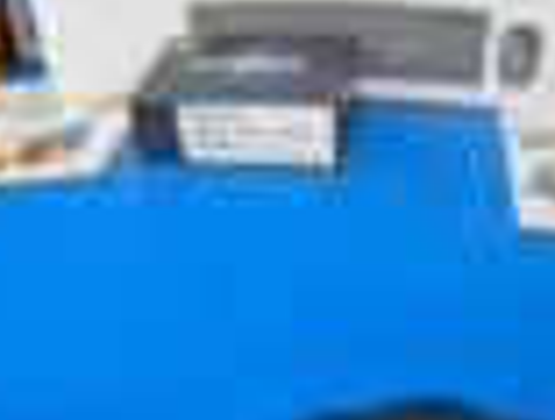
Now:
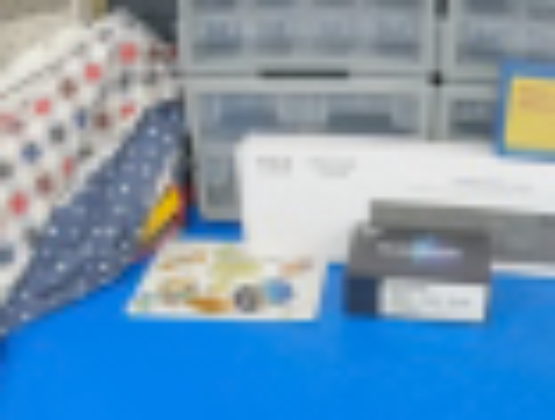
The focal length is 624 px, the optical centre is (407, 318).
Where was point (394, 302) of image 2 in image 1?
[197, 138]
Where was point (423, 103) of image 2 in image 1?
out of view
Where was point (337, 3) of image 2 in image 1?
out of view
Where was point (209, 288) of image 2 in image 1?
out of view
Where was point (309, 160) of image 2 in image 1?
out of view
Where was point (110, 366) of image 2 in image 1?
out of view
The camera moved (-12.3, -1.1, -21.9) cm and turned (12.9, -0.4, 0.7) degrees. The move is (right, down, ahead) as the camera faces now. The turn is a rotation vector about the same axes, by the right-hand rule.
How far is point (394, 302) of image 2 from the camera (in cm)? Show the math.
Match in image 1: (197, 138)
Lens distortion: too large to triangulate
Depth ≈ 62.7 cm
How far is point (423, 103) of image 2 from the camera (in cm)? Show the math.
Match in image 1: out of view, so can't triangulate
Depth ≈ 65.7 cm
